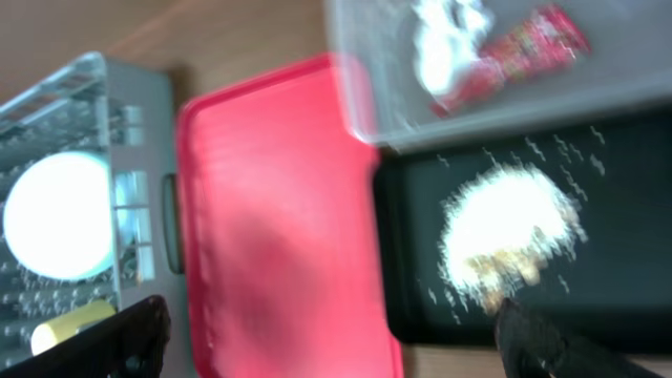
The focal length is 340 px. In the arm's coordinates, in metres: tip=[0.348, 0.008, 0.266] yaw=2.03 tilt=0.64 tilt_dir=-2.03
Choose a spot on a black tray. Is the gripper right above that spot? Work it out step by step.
Black tray: at (614, 308)
Going straight down, the gripper lands at: (444, 239)
Gap right in the picture ≈ 0.135 m
Gap up in the picture ≈ -0.051 m
Picture right, in the arm's axes = (cos(yaw), sin(yaw)) = (cos(2.03), sin(2.03)) = (-0.443, 0.896)
Picture up, in the arm's axes = (-sin(yaw), cos(yaw)) = (-0.896, -0.443)
Move = gap right × picture right + gap up × picture up = 0.135 × (-0.443, 0.896) + (-0.051) × (-0.896, -0.443) = (-0.014, 0.144) m
New position = tip + move = (0.348, 0.008) + (-0.014, 0.144) = (0.334, 0.152) m
Distance to move = √((-0.014)² + 0.144²) = 0.145 m
Lined up (within 0.02 m)? 0.145 ≥ 0.02, so no
